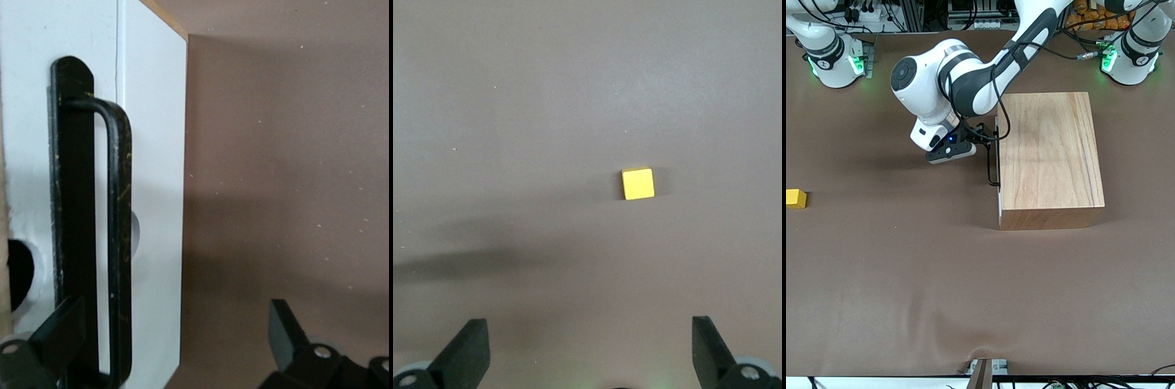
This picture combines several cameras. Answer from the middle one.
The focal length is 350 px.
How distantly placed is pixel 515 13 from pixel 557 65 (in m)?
0.109

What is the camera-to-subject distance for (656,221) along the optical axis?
0.651 meters

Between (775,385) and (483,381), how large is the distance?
0.771 m

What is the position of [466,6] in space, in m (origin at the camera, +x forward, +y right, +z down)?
(0.605, -0.205, -0.322)

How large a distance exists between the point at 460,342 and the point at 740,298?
0.660 metres

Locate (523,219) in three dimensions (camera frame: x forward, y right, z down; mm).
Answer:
(667, -119, 48)

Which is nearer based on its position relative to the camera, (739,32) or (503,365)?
(739,32)

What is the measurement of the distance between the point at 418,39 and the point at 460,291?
0.469 metres

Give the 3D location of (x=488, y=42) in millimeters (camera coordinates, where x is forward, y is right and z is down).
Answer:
(614, -170, -264)

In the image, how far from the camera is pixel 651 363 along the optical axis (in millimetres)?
704

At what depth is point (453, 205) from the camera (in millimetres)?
671

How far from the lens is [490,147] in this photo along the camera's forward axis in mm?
647

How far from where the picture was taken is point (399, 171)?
2.184 ft

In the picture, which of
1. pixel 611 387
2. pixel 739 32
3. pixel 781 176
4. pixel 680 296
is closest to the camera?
pixel 739 32

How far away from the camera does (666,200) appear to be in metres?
0.642

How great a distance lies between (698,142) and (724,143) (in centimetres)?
4.8

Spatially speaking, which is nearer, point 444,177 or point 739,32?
point 739,32

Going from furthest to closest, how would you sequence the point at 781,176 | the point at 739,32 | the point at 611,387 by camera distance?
1. the point at 611,387
2. the point at 781,176
3. the point at 739,32

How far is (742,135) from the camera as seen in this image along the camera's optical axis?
2.005 ft

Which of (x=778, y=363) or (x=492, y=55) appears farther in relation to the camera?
(x=778, y=363)

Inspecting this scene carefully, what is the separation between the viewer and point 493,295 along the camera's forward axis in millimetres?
699

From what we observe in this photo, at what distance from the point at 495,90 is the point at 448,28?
0.428ft

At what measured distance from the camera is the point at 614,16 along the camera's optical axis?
1.939ft
